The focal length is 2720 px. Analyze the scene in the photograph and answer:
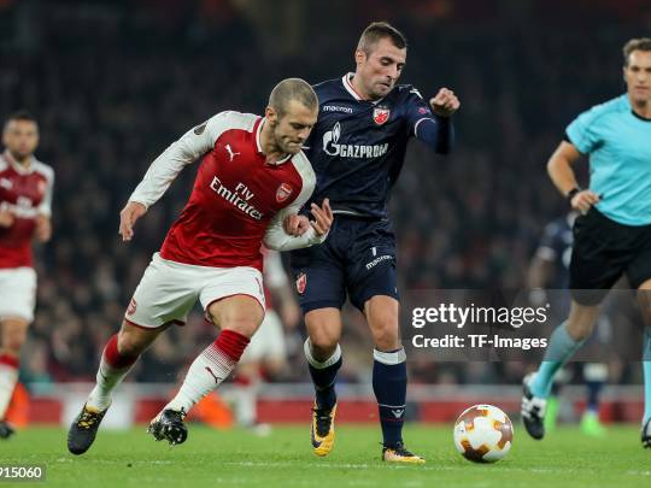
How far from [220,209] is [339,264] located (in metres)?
1.08

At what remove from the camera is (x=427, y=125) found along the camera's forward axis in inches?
603

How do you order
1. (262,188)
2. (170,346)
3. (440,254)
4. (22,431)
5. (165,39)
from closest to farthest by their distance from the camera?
(262,188) → (22,431) → (170,346) → (440,254) → (165,39)

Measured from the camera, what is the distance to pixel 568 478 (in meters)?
13.4

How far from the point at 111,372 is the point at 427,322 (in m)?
3.97

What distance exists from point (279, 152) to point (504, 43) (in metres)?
36.9

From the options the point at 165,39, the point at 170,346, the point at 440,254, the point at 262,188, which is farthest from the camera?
the point at 165,39

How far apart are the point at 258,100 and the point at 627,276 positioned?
29.5 m

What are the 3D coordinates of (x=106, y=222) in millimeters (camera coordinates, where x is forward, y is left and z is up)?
(40570, 3268, 324)

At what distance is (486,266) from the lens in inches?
1600

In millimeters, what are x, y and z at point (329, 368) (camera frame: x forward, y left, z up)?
(16656, -26, -762)

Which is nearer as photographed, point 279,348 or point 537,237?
point 279,348

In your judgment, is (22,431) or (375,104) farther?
(22,431)

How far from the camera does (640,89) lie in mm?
18073

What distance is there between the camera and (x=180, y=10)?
5691 cm

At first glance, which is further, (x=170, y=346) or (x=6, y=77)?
(x=6, y=77)

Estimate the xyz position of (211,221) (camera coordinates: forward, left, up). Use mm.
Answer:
(15298, 642, 129)

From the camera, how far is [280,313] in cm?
3816

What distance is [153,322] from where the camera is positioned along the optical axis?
50.7ft

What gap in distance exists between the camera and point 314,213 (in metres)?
15.1

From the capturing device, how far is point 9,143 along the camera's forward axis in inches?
891

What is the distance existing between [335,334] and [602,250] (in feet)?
10.5

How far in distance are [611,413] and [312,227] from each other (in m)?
20.5
